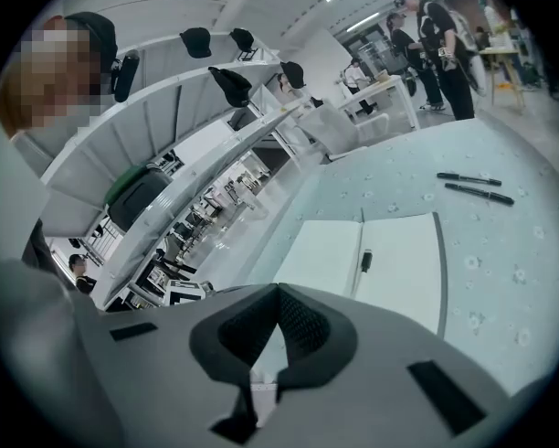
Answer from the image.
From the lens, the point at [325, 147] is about 84.0 centimeters away.
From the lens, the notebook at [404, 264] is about 16.6 centimeters away.
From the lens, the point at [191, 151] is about 387.7 centimeters away.
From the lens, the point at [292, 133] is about 142.6 centimeters away.
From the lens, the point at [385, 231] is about 22.1 centimeters away.
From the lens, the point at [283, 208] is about 65.3 centimeters away.
